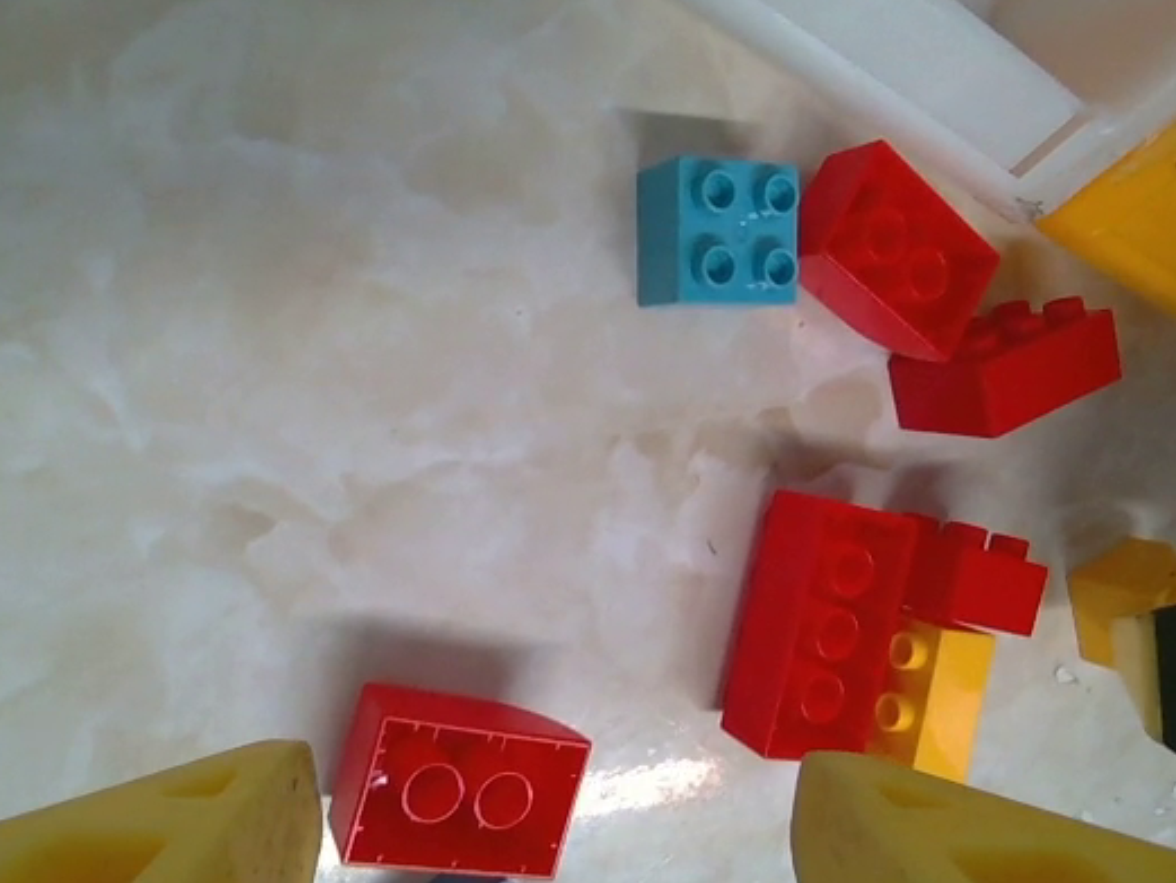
Give the horizontal direction the red lego seen at (890, 254) has to move in to be centred in the image.

left

Is the red lego seen at (890, 254) skinnier than 0.07 meters?

yes

Assess: is the small blue brick seen at (714, 220) too wide for a finger spread of 0.02 meters?

yes

Please state how far the red lego seen at (890, 254) has to travel left/right, up/down and forward/back, in directions relative to the camera, to get to the small blue brick seen at (714, 220). Round it.

left by 0.05 meters, then up by 0.00 meters, then back by 0.02 meters

